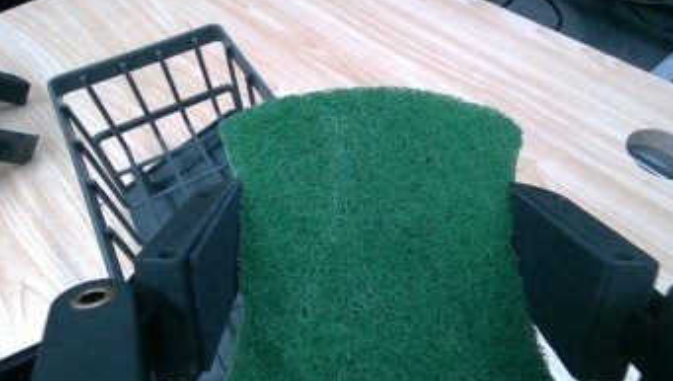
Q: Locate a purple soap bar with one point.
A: I don't see any purple soap bar in this image.
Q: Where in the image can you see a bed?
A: I can't tell, because I don't see any bed.
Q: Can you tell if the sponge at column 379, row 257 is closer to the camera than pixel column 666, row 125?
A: Yes.
